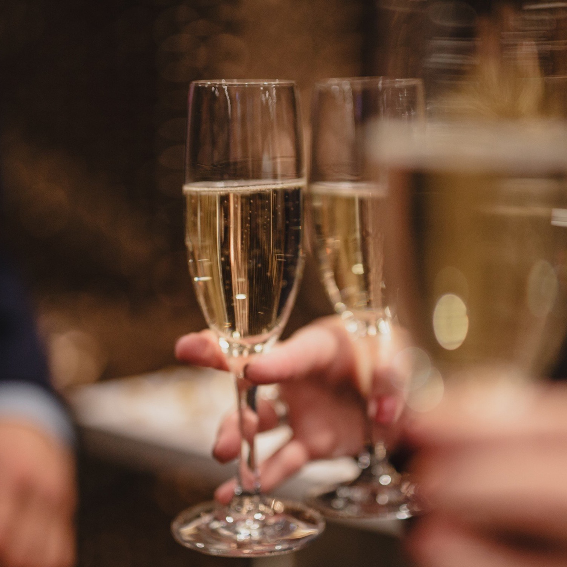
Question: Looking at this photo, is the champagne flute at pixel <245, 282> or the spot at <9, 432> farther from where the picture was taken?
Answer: The spot at <9, 432>, it's more distant.

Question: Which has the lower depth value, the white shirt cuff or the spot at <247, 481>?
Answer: Pretty sure it's the spot at <247, 481>.

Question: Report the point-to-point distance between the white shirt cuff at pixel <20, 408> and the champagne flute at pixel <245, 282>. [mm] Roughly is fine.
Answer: Somewhere around 443 mm.

